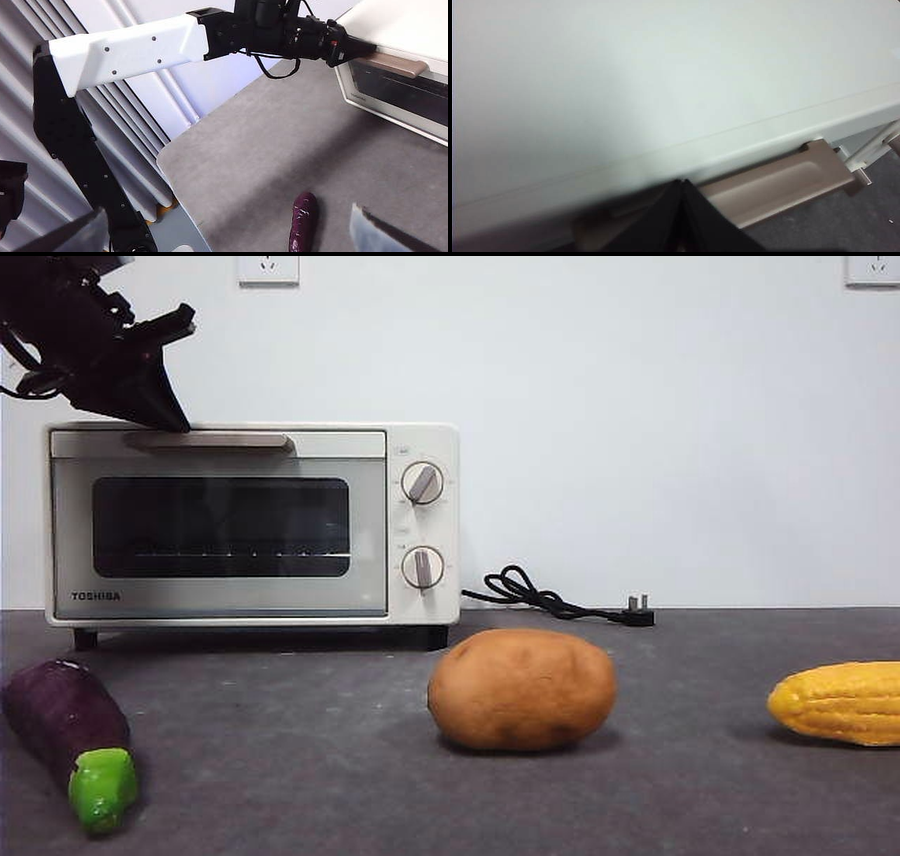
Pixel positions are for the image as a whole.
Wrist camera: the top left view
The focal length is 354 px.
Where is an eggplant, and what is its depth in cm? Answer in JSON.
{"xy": [300, 238], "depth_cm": 57.5}
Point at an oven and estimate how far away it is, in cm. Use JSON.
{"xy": [424, 64], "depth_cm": 50.1}
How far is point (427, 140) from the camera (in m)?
0.64
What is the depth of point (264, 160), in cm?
77.8
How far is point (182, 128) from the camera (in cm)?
167.6
